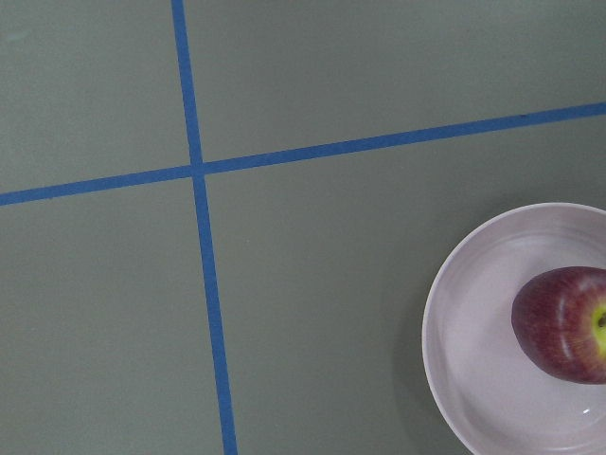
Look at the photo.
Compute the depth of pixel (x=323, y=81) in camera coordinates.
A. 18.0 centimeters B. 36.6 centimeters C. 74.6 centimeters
B
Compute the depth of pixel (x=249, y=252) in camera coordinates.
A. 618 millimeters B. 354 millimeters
B
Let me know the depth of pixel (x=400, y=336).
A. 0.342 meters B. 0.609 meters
A
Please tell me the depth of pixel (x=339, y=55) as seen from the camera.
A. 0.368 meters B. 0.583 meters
A
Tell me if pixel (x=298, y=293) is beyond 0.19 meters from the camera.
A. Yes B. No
A
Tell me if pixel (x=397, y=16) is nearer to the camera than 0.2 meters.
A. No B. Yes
A
